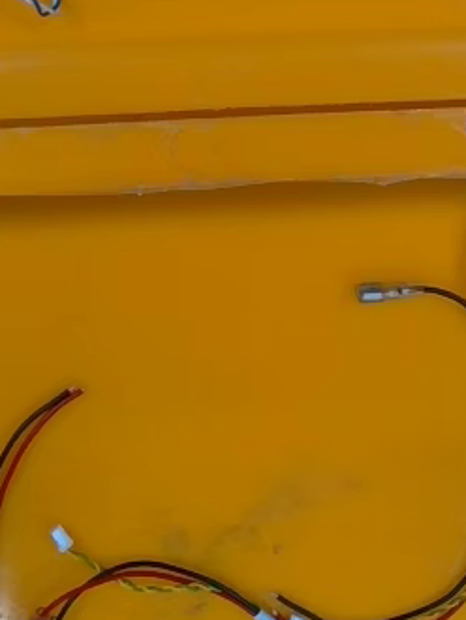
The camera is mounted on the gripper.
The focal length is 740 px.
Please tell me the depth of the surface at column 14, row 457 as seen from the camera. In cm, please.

25.7cm.

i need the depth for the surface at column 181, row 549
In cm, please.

26.8cm.

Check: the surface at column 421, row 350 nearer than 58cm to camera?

Yes.

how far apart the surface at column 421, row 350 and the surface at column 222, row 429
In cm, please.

7.3cm.

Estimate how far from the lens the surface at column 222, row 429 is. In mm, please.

257mm.

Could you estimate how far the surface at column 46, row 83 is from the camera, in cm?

16.5cm.

